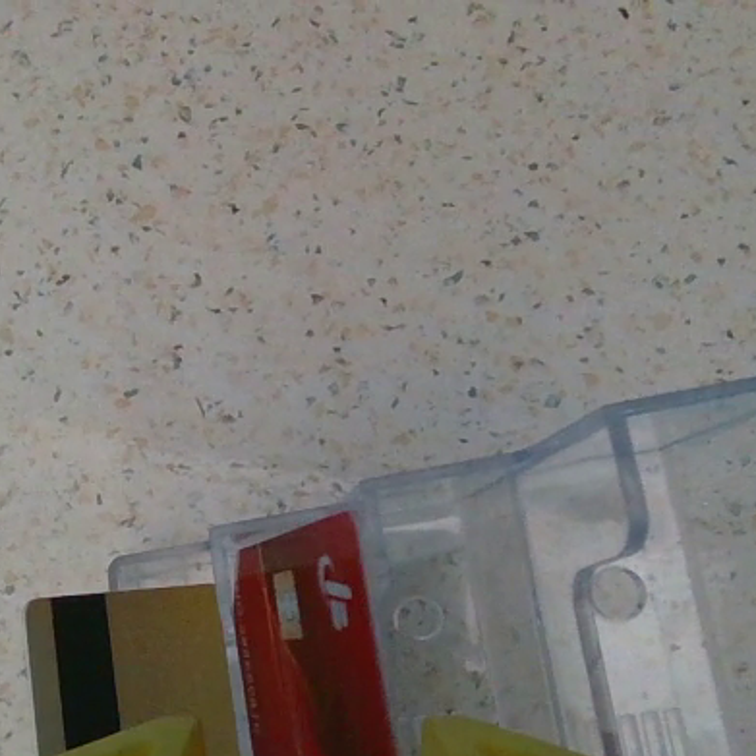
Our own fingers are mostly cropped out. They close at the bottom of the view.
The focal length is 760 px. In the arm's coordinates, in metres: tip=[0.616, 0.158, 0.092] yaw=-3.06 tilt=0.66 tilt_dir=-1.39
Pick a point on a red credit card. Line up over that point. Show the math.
Red credit card: pixel (302, 648)
Where the gripper would land: (320, 733)
Offset right in the image ≈ -0.003 m
Offset up in the image ≈ 0.012 m
Image right, in the arm's axes = (cos(yaw), sin(yaw)) = (cos(-3.06), sin(-3.06)) = (-0.997, -0.082)
Image up, in the arm's axes = (-sin(yaw), cos(yaw)) = (0.082, -0.997)
Move = offset right * image right + offset up * image up = -0.003 * (-0.997, -0.082) + 0.012 * (0.082, -0.997) = (0.004, -0.012) m
Goal = tip + move = (0.616, 0.158) + (0.004, -0.012) = (0.620, 0.146) m
Length of the move = sqrt(0.004^2 + (-0.012)^2) = 0.013 m
Lined up before the move (within 0.02 m)? 0.013 < 0.02, so yes
